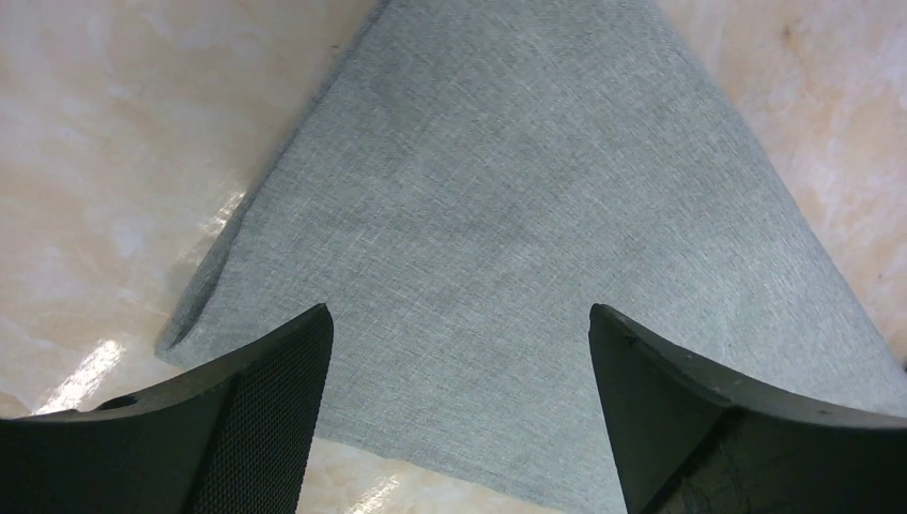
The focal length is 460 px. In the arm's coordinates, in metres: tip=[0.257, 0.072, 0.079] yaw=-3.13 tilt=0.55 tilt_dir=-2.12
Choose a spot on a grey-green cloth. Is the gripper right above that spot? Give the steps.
Grey-green cloth: at (521, 176)
Going straight down, the gripper lands at: (415, 243)
Error right in the image ≈ 0.049 m
Error up in the image ≈ 0.027 m
Image right, in the arm's axes = (cos(yaw), sin(yaw)) = (cos(-3.13), sin(-3.13)) = (-1.000, -0.012)
Image up, in the arm's axes = (-sin(yaw), cos(yaw)) = (0.012, -1.000)
Move = error right * image right + error up * image up = 0.049 * (-1.000, -0.012) + 0.027 * (0.012, -1.000) = (-0.049, -0.028) m
New position = tip + move = (0.257, 0.072) + (-0.049, -0.028) = (0.208, 0.044) m
Distance to move = sqrt((-0.049)^2 + (-0.028)^2) = 0.056 m
Lined up (within 0.02 m)? 0.056 >= 0.02, so no
